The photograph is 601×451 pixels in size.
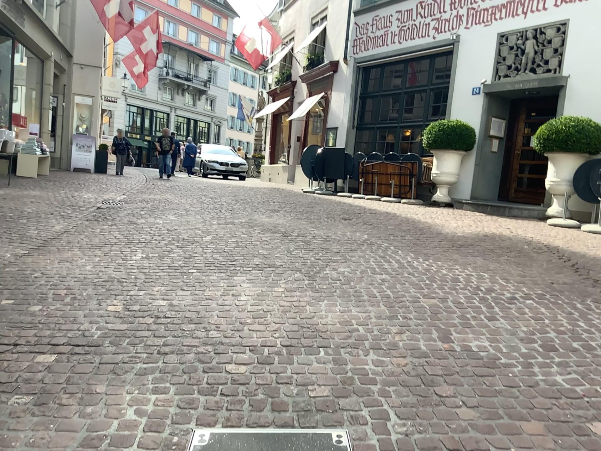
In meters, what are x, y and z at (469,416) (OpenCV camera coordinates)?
(0.79, 0.86, 2.26)

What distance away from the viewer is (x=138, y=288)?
12.7 feet

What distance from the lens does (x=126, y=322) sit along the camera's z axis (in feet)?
10.5

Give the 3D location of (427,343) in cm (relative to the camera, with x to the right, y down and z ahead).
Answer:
(80, 71, 303)

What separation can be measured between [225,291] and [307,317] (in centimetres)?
80

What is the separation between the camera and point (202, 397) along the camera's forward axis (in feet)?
7.68

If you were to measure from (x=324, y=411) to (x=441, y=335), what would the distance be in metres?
1.19

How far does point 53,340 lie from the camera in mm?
2863

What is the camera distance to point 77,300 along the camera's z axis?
3559 mm

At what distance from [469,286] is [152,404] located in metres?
2.89

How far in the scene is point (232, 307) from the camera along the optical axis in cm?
351

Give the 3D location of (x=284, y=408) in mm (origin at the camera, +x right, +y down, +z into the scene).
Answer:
(-53, 833, 2275)

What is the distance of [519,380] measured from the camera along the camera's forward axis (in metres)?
2.62

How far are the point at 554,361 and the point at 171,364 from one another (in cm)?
214

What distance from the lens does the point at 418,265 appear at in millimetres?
4871

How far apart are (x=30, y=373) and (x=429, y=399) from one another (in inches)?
77.1

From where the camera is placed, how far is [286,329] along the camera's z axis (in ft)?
10.4
